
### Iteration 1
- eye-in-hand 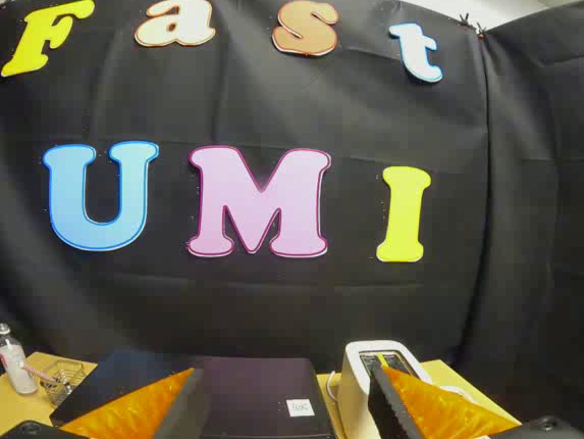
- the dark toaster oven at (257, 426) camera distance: 11 inches

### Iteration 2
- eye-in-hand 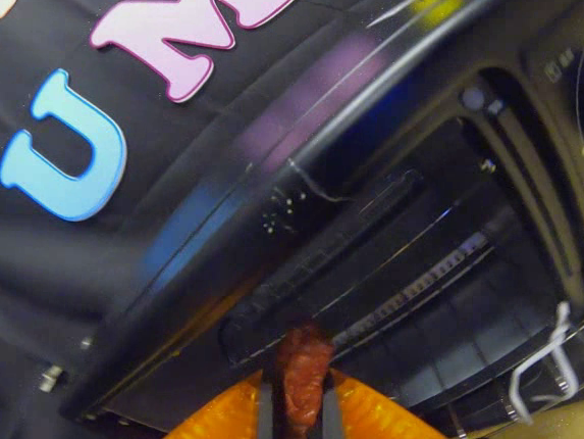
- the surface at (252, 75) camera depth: 23 inches
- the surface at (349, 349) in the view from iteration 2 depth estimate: 9 inches

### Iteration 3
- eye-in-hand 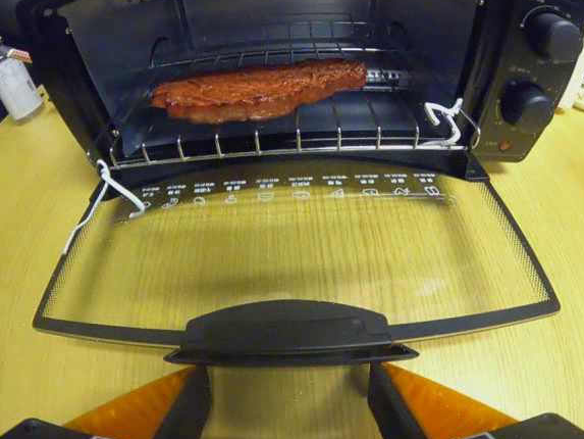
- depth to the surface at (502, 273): 7 inches
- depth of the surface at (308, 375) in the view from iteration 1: 16 inches
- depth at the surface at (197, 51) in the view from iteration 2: 22 inches
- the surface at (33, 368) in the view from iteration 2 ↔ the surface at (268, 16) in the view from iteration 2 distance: 45 inches
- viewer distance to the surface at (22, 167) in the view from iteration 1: 27 inches
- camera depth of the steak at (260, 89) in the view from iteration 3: 7 inches
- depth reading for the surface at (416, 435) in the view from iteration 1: 3 inches
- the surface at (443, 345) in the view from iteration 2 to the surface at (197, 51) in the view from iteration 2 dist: 26 inches
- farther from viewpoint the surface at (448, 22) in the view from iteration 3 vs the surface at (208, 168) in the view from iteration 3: the surface at (208, 168) in the view from iteration 3
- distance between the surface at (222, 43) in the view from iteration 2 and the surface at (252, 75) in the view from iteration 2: 4 inches
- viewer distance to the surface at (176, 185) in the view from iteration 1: 31 inches
